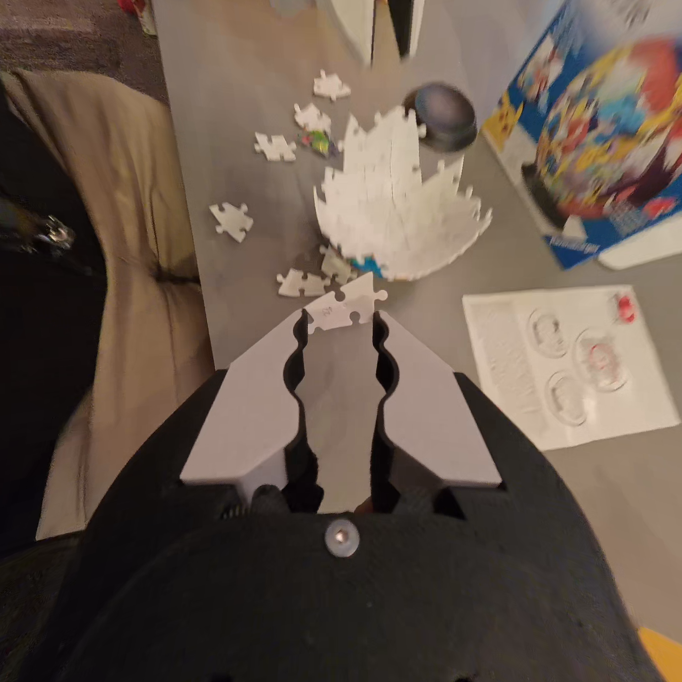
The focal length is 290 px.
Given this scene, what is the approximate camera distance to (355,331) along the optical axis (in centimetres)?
25.4

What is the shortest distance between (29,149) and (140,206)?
0.268 feet

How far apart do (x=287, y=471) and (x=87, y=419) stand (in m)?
0.228

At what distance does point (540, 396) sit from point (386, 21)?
0.470 metres

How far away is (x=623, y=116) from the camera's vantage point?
0.739 ft

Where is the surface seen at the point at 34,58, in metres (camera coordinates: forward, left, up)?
(1.027, 1.099, 1.015)

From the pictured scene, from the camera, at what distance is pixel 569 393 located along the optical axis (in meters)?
0.275

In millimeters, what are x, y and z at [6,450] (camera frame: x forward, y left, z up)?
(166, 194, -64)

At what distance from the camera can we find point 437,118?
12.23 inches

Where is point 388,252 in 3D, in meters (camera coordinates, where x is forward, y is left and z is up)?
(0.243, -0.041, 0.075)

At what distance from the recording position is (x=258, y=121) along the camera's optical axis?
0.285m

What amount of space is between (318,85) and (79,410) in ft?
1.242

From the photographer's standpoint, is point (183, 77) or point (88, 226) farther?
point (183, 77)

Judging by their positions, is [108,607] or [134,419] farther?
[134,419]

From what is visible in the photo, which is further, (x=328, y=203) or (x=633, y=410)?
(x=633, y=410)

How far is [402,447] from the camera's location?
69 millimetres

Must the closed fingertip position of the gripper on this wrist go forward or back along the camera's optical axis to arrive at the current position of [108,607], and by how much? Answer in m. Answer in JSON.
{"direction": "back", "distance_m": 0.111}

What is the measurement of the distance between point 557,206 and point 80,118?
1.499 ft

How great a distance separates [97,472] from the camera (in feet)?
0.682

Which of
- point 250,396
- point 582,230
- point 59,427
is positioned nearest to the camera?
point 250,396

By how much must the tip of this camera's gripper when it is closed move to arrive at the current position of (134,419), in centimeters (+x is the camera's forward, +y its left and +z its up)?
(7.1, 16.2, -7.6)

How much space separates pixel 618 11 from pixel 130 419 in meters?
0.473

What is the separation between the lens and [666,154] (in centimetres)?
21.3

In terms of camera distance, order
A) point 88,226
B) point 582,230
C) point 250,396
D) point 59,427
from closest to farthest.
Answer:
point 250,396 < point 59,427 < point 88,226 < point 582,230

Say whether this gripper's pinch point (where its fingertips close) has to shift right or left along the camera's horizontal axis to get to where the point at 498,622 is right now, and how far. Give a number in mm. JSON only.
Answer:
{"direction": "right", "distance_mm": 22}

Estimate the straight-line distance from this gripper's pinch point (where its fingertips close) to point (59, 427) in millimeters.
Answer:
215

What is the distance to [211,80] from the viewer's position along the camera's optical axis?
0.940 feet
